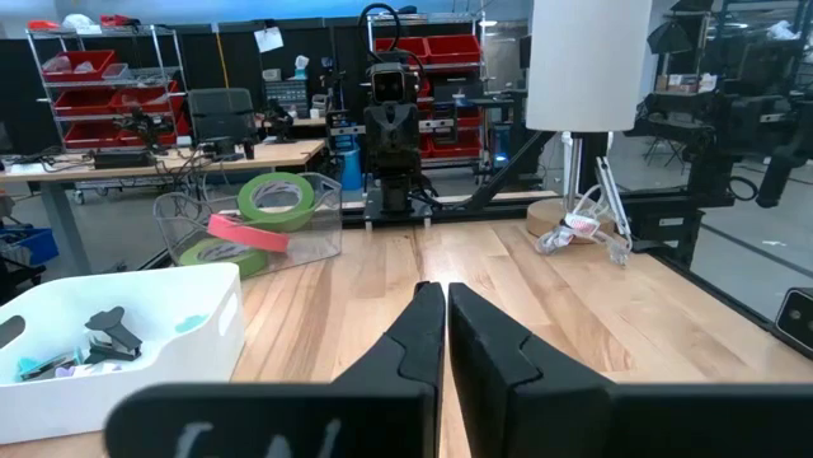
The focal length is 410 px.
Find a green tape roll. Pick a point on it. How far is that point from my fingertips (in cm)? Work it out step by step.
Where the fingertips would meet: pixel (448, 304), depth ≈ 11.0 cm
Green tape roll: pixel (212, 249), depth ≈ 58.9 cm
Forward = object depth − fingertip depth = 58.9 − 11.0 = 47.9 cm
Right of the fingertips ≈ -29.4 cm
Down from the fingertips ≈ 0.6 cm
Total distance = √(forward² + right² + down²) = √(47.9² + (-29.4)² + 0.6²) = 56.2 cm
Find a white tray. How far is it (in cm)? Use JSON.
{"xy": [52, 407], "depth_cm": 30.4}
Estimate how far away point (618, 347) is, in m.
0.40
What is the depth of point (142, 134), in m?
2.38
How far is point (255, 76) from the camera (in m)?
4.61
